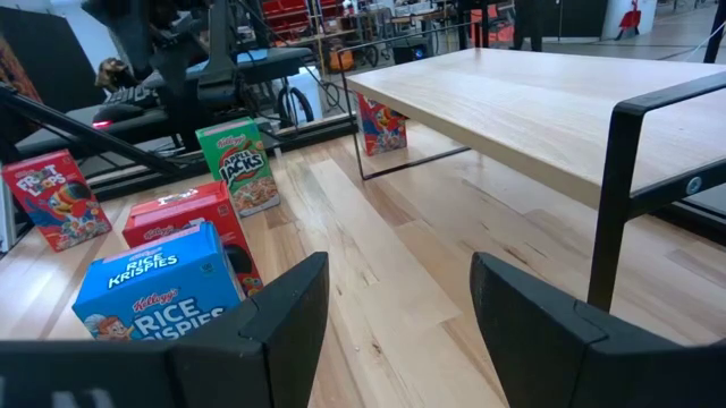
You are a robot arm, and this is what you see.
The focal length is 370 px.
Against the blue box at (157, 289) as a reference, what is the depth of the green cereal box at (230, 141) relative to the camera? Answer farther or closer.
farther
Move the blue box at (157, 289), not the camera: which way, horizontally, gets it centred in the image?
right
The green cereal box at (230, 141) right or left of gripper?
left
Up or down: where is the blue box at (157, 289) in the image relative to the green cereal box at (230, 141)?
down
